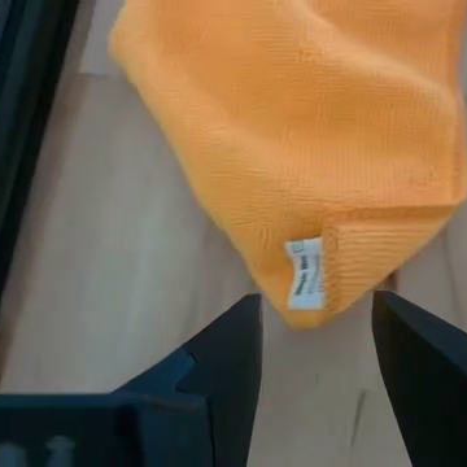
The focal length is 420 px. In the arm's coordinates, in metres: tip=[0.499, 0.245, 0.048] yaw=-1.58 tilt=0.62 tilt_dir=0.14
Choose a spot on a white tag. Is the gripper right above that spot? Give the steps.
White tag: pixel (302, 248)
Spot straight below the gripper: (317, 319)
Error right in the picture: about -0.004 m
Error up in the picture: about 0.023 m
Picture right, in the arm's axes = (cos(yaw), sin(yaw)) = (cos(-1.58), sin(-1.58)) = (-0.009, -1.000)
Picture up, in the arm's axes = (-sin(yaw), cos(yaw)) = (1.000, -0.009)
Move = error right * picture right + error up * picture up = -0.004 * (-0.009, -1.000) + 0.023 * (1.000, -0.009) = (0.023, 0.004) m
Goal = tip + move = (0.499, 0.245) + (0.023, 0.004) = (0.522, 0.249) m
Distance to move = sqrt(0.023^2 + 0.004^2) = 0.023 m
Lined up (within 0.02 m)? 0.023 >= 0.02, so no
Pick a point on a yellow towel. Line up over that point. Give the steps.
Yellow towel: pixel (300, 90)
Spot straight below the gripper: (317, 319)
Error right in the picture: about -0.004 m
Error up in the picture: about 0.081 m
Picture right, in the arm's axes = (cos(yaw), sin(yaw)) = (cos(-1.58), sin(-1.58)) = (-0.009, -1.000)
Picture up, in the arm's axes = (-sin(yaw), cos(yaw)) = (1.000, -0.009)
Move = error right * picture right + error up * picture up = -0.004 * (-0.009, -1.000) + 0.081 * (1.000, -0.009) = (0.081, 0.003) m
Goal = tip + move = (0.499, 0.245) + (0.081, 0.003) = (0.580, 0.248) m
Distance to move = sqrt(0.081^2 + 0.003^2) = 0.081 m
Already lined up (within 0.02 m)? 0.081 >= 0.02, so no
